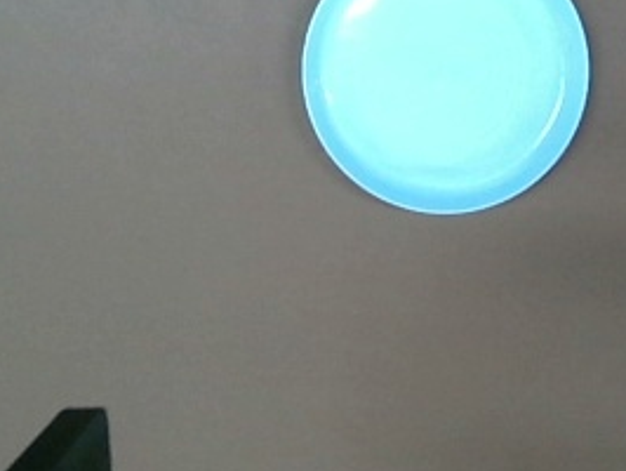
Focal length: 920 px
From this vantage point, how far off is the point at column 398, row 359? No need to be exact.
Answer:
642 millimetres
depth of the point at column 189, row 227
No need to be exact.
Answer:
641 millimetres
Are the camera and the point at column 267, row 366 separated by more than 330 millimetres? True or false?
Answer:
true
The point at column 257, row 125 — depth? No need to be exact.
Answer:
619 millimetres
how much behind the point at column 62, row 448 is the point at column 271, row 333
No need to be exact.
Answer:
504 millimetres
